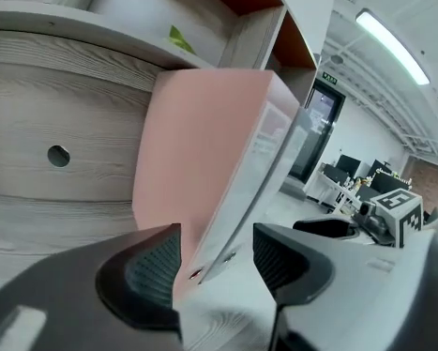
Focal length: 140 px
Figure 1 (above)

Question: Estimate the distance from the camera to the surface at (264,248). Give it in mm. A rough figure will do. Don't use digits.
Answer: Eighty-three millimetres.

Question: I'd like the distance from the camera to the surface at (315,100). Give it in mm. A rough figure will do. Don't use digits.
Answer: Two thousand seven hundred thirty-five millimetres.

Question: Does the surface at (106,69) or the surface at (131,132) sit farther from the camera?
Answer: The surface at (131,132).

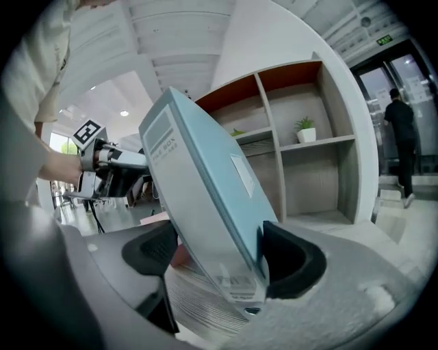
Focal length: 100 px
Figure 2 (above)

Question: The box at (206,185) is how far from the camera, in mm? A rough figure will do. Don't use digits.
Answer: Sixty millimetres.

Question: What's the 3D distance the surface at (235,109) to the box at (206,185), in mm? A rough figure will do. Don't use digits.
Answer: Four hundred ninety millimetres.

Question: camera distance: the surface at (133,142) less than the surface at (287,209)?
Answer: No.

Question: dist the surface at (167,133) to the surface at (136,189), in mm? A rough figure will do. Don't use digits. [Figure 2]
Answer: Three thousand five hundred seventy-eight millimetres.

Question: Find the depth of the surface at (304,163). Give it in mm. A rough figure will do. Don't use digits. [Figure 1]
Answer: Three thousand three hundred twenty-three millimetres.

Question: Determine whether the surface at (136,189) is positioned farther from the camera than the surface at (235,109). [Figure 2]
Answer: Yes.

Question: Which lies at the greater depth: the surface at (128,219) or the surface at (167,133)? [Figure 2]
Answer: The surface at (128,219).

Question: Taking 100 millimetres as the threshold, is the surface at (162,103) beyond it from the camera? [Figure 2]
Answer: No.

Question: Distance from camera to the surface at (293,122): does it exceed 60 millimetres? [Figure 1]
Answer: Yes.

